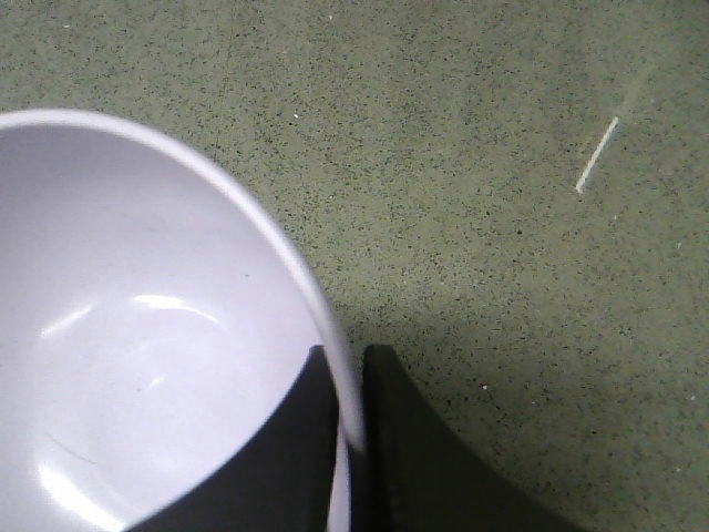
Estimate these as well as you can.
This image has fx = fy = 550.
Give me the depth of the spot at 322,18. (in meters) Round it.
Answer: around 0.51 meters
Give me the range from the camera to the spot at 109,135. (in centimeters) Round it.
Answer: around 12 centimeters
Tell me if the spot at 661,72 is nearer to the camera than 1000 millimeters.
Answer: yes
